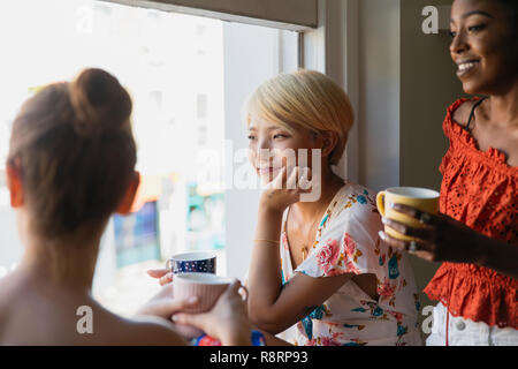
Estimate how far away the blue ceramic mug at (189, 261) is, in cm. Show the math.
Opposite edges: (168, 262), (216, 263)
True span ≈ 9.0 cm
Span in the image = √((216 - 168)² + (263 - 262)²) = 48 px
Focal length ≈ 500 px
Distance = focal length × true span / span in the image = 500 × 9.0 / 48 = 93.8 cm
